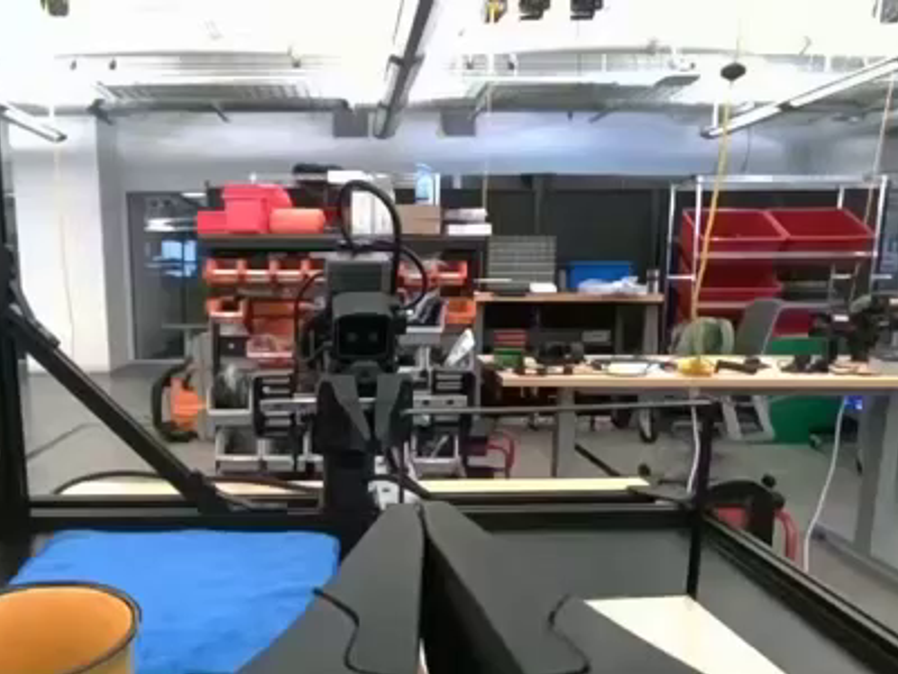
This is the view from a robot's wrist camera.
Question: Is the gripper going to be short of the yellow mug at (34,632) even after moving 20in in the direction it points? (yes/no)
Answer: No.

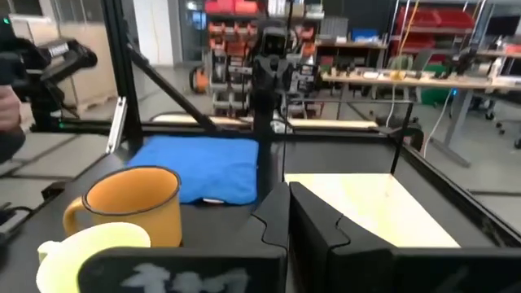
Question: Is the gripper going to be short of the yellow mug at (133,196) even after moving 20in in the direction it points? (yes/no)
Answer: No.

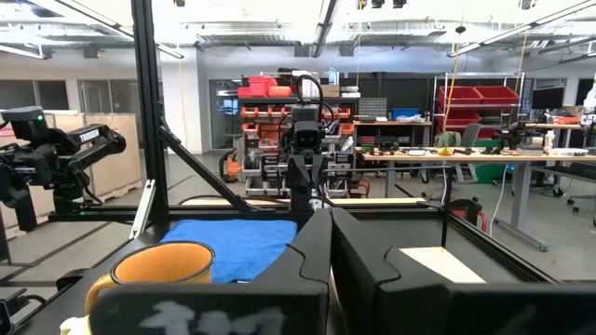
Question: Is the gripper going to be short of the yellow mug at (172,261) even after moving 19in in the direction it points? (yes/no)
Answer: No.

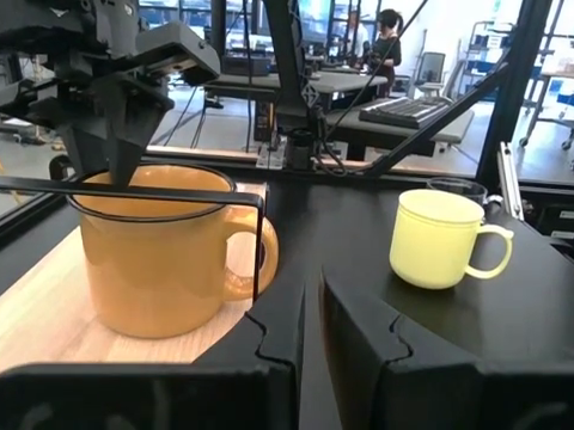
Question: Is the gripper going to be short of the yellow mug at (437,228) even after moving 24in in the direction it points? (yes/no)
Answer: No.

